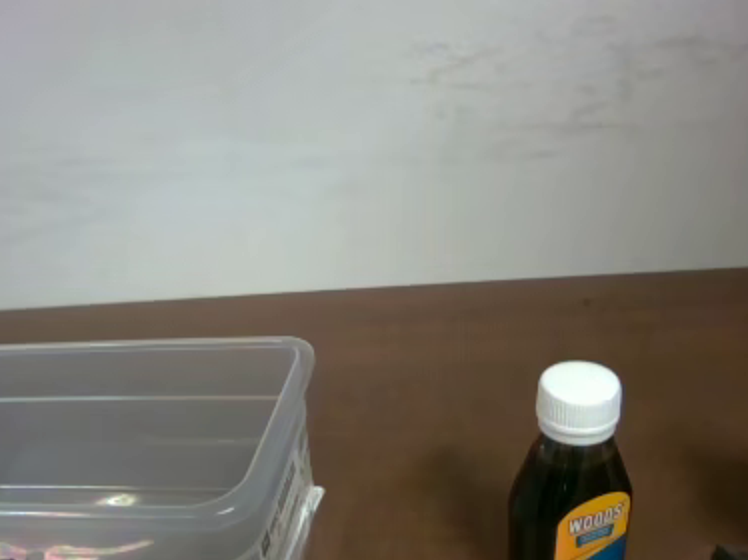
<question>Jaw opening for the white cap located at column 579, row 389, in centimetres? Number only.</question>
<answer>2.9</answer>
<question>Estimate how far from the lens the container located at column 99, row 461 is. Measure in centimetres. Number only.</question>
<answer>39.0</answer>
